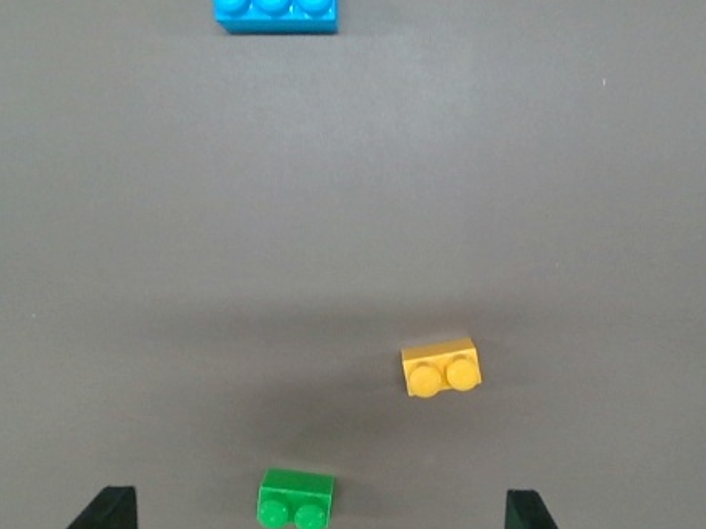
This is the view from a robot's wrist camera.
(1) Are the fingers to the left of the yellow block seen at (435,365)?
Solution: yes
(2) i'm wondering: would 20cm forward take the fingertips past the green two-stud brick seen at (291,497)?
Solution: no
(3) If the robot picked up the blue three-stud brick seen at (253,4), which way would it have to carry it in the image to reach the green two-stud brick seen at (291,497), down or up?
Solution: down
(4) Determine if the blue three-stud brick seen at (253,4) sits right or left of the yellow block seen at (435,365) in the picture.
Solution: left
(5) Tell me: does a rightward step of the gripper take it toward the green two-stud brick seen at (291,497)?
Solution: no
